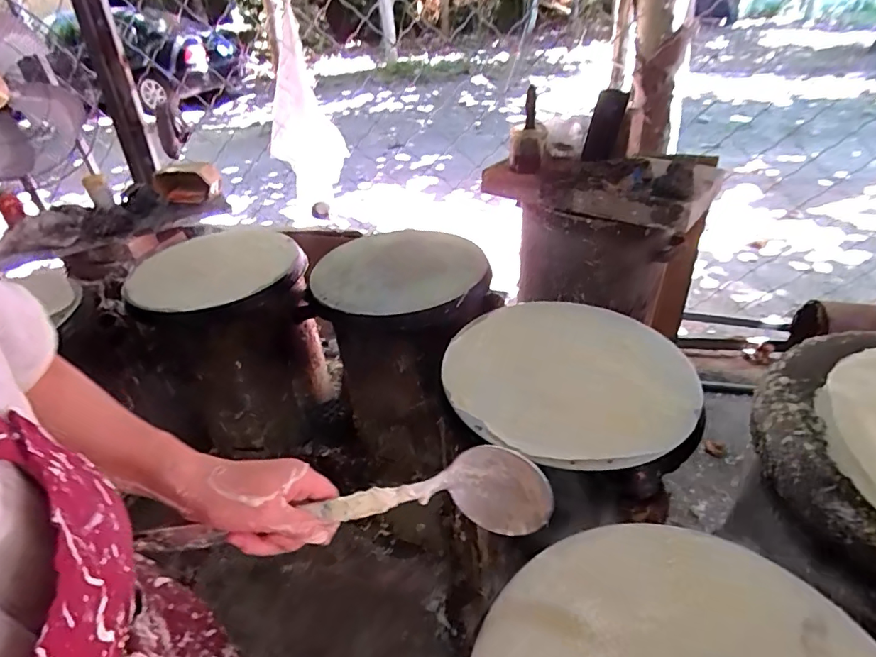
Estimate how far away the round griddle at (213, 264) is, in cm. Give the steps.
Edges: (122, 297), (300, 247)
Physical size ≈ 44.2 cm
Size in the image = √((300 - 122)² + (297 - 247)²) = 185 px
Focal length ≈ 490 px
Depth = focal length × physical size / size in the image = 490 × 44.2 / 185 = 117.1 cm
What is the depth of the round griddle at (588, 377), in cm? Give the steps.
Edges: (441, 362), (701, 414)
Physical size ≈ 42.7 cm
Size in the image = √((701 - 441)² + (414 - 362)²) = 265 px
Depth = focal length × physical size / size in the image = 490 × 42.7 / 265 = 79.0 cm
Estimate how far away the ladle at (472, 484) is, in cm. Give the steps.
Edges: (137, 532), (552, 514)
Physical size ≈ 35.4 cm
Size in the image = √((552 - 137)² + (532 - 514)²) = 415 px
Depth = focal length × physical size / size in the image = 490 × 35.4 / 415 = 41.8 cm
